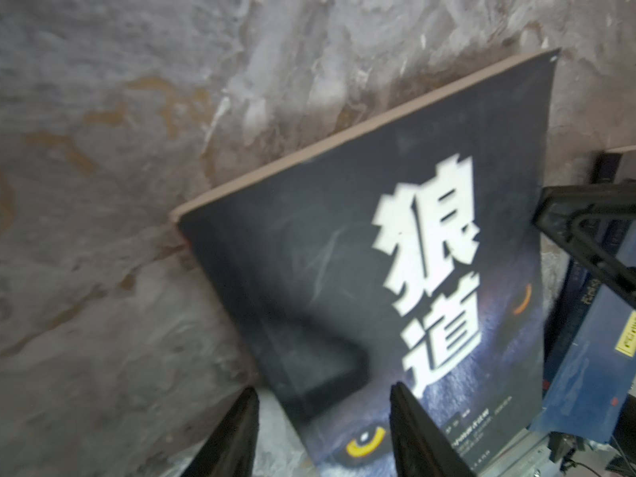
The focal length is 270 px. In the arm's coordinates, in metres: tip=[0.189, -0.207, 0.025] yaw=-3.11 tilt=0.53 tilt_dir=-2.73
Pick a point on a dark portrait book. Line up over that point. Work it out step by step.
Dark portrait book: pixel (367, 252)
Going straight down, the gripper lands at: (325, 395)
Gap right in the picture ≈ 0.013 m
Gap up in the picture ≈ 0.049 m
Picture right, in the arm's axes = (cos(yaw), sin(yaw)) = (cos(-3.11), sin(-3.11)) = (-1.000, -0.032)
Picture up, in the arm's axes = (-sin(yaw), cos(yaw)) = (0.032, -1.000)
Move = gap right · picture right + gap up · picture up = 0.013 · (-1.000, -0.032) + 0.049 · (0.032, -1.000) = (-0.011, -0.049) m
Goal = tip + move = (0.189, -0.207) + (-0.011, -0.049) = (0.178, -0.256) m
Distance to move = √((-0.011)² + (-0.049)²) = 0.050 m
Lined up already (within 0.02 m)? 0.050 ≥ 0.02, so no
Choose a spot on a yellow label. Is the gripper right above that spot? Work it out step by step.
Yellow label: pixel (635, 328)
Going straight down, the gripper lands at: (325, 395)
Gap right in the picture ≈ 0.261 m
Gap up in the picture ≈ -0.042 m, after correcting for the viewing angle (in raw pixels, the point is above the landing spot)
Picture right, in the arm's axes = (cos(yaw), sin(yaw)) = (cos(-3.11), sin(-3.11)) = (-1.000, -0.032)
Picture up, in the arm's axes = (-sin(yaw), cos(yaw)) = (0.032, -1.000)
Move = gap right · picture right + gap up · picture up = 0.261 · (-1.000, -0.032) + (-0.042) · (0.032, -1.000) = (-0.262, 0.034) m
Goal = tip + move = (0.189, -0.207) + (-0.262, 0.034) = (-0.073, -0.173) m
Distance to move = √((-0.262)² + 0.034²) = 0.264 m
Lined up (within 0.02 m)? 0.264 ≥ 0.02, so no
